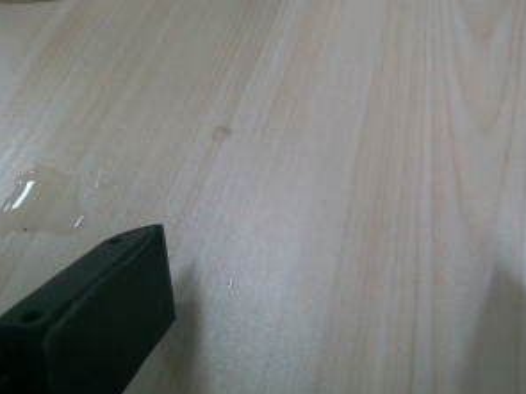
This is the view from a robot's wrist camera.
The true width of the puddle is 2.0 cm.
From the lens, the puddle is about 11.0 cm away.
